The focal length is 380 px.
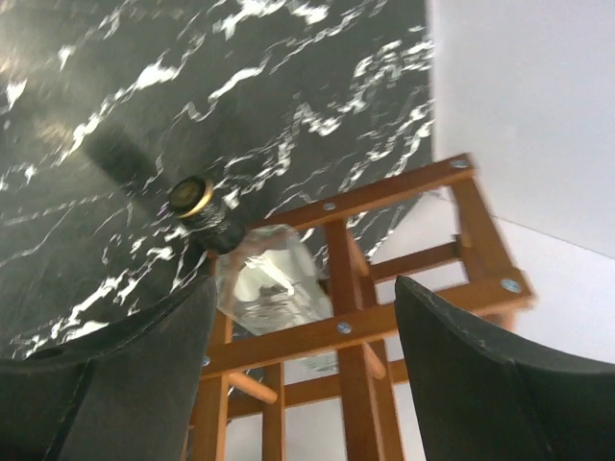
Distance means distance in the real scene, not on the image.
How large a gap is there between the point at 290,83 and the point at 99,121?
0.556ft

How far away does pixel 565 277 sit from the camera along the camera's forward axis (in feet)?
1.737

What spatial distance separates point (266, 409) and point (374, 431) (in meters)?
0.162

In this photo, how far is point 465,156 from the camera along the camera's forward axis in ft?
0.931

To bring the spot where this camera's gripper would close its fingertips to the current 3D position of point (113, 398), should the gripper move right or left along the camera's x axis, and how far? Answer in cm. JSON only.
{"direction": "left", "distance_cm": 3.6}

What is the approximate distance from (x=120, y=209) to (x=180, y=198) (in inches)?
3.33

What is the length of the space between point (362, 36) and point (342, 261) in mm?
253

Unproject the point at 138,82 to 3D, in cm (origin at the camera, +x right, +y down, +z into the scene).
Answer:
(-11.2, -10.1, 24.8)

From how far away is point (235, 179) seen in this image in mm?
338

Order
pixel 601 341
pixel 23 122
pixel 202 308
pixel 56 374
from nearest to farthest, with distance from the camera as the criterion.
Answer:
1. pixel 56 374
2. pixel 202 308
3. pixel 23 122
4. pixel 601 341

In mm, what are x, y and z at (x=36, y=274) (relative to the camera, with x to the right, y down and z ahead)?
(-180, 26, 246)

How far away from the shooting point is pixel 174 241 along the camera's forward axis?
31.5cm

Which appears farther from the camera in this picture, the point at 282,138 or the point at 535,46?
the point at 535,46

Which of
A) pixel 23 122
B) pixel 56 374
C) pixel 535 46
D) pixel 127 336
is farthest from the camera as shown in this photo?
pixel 535 46

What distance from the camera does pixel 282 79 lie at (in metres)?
0.333

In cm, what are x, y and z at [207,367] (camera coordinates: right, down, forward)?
(-7.1, 9.4, 26.5)

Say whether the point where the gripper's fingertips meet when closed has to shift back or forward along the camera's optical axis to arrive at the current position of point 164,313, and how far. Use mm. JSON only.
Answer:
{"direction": "back", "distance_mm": 47}

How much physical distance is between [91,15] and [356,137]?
0.960 feet

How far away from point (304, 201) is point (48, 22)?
0.267 meters

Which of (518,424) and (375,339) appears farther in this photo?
(375,339)

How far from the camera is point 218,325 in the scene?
11.41 inches

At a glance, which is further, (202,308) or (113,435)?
(202,308)

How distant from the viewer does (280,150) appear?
36.3cm

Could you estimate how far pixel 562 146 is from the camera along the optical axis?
0.472 metres

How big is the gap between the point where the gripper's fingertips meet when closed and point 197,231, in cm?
10.0

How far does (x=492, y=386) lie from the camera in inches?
2.80

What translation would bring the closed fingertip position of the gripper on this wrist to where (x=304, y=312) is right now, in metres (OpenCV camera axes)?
(-0.001, 0.039, 0.132)
